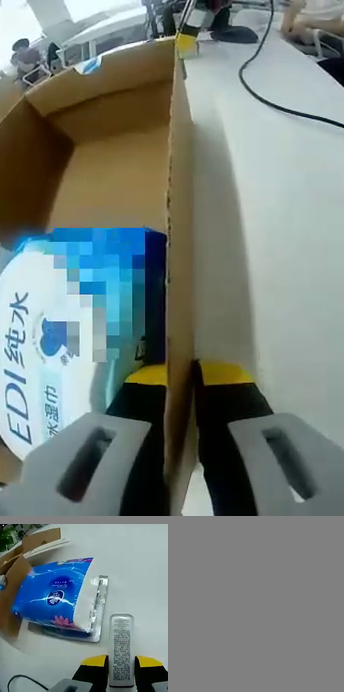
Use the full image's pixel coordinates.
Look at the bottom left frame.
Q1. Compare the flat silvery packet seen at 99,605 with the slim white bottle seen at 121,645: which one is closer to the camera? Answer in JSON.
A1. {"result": "slim white bottle"}

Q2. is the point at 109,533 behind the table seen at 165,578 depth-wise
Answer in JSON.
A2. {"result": true}

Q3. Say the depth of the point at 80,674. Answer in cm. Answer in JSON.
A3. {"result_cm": 7.1}

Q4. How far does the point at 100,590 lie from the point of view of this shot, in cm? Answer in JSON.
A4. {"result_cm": 16.7}

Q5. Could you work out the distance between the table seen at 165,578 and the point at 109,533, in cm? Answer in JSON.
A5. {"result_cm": 24.5}

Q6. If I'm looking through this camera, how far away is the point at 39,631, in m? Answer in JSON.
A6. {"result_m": 0.182}

